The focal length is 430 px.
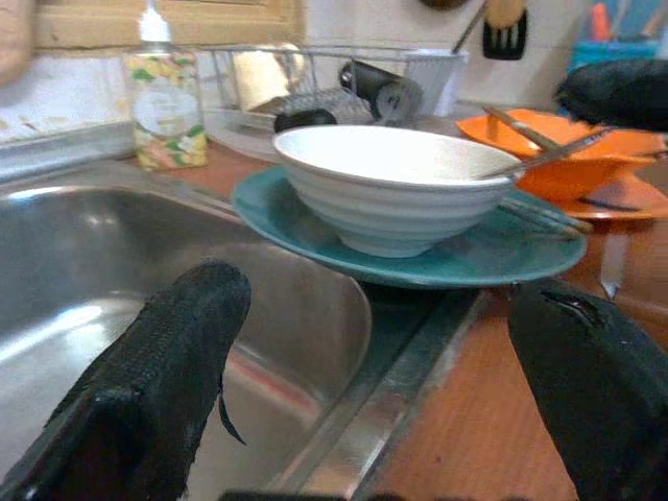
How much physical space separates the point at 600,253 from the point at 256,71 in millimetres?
455

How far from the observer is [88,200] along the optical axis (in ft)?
1.34

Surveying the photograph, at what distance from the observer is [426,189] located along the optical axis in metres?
0.21

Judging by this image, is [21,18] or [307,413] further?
[21,18]

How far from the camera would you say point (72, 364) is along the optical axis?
0.41 meters

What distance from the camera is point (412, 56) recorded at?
0.63 meters

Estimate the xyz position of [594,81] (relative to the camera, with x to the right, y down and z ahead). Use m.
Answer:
(0.127, -0.085, 0.208)

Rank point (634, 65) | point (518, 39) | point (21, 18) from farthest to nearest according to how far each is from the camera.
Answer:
point (518, 39), point (21, 18), point (634, 65)

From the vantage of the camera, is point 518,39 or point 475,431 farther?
point 518,39

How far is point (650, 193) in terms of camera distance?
40.3 cm

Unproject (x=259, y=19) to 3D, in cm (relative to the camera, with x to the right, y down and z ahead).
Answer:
(-12.9, -38.5, 69.2)

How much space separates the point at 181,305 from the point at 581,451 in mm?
75

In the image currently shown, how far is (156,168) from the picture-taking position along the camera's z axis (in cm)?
46.7

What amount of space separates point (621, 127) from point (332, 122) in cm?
31.3

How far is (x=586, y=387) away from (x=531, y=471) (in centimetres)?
11.1

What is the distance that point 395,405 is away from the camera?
0.18 meters

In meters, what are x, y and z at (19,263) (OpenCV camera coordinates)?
(-0.298, 0.011, 0.393)

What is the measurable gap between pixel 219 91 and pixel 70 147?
0.23m

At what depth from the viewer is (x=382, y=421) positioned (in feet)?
0.57

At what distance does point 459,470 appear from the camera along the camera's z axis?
15.9 cm

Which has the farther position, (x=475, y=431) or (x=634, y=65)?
(x=634, y=65)

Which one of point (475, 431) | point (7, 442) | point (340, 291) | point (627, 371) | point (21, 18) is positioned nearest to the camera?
point (627, 371)

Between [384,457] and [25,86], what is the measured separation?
0.51 meters
